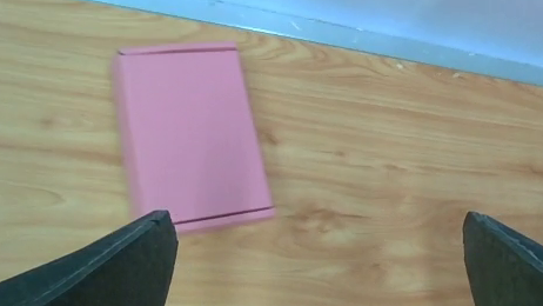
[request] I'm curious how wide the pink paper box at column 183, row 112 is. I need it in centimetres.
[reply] Approx. 8.5 centimetres
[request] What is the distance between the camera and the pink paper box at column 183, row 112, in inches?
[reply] Approx. 13.1 inches
